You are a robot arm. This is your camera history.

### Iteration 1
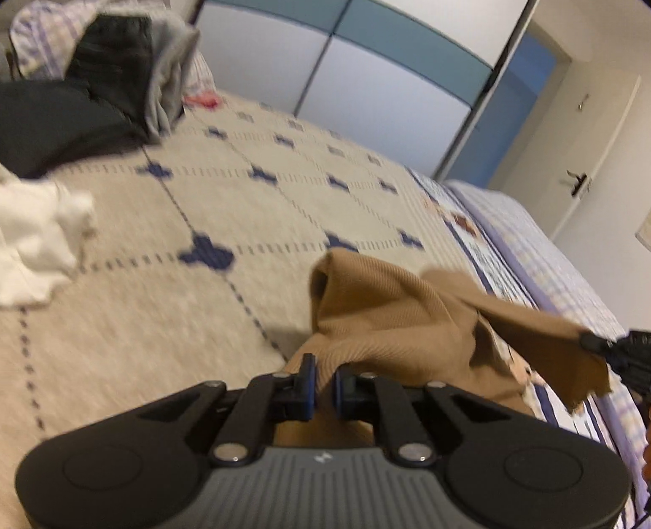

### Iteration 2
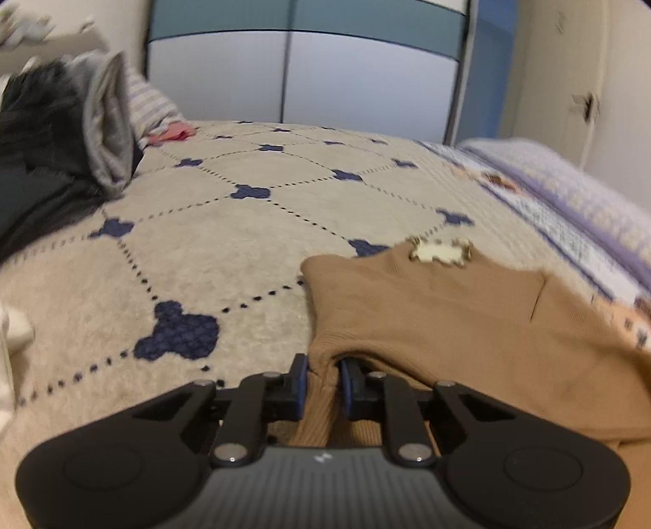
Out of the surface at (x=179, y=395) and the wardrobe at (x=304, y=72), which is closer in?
I'd say the surface at (x=179, y=395).

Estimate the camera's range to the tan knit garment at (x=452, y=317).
The camera is 22.2 centimetres from the tan knit garment at (x=452, y=317).

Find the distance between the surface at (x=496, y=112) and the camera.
It's 216.8 centimetres away.

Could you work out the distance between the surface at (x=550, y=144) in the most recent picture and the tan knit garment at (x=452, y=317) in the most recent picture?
About 217.0 centimetres.

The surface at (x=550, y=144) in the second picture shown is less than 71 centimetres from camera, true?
No.

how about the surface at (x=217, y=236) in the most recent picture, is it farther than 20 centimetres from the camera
Yes.

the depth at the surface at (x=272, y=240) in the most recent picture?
32.3 centimetres.

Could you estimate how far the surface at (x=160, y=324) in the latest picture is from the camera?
It's about 20.0 centimetres away.

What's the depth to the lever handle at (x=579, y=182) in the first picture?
Looks like 151.4 centimetres.

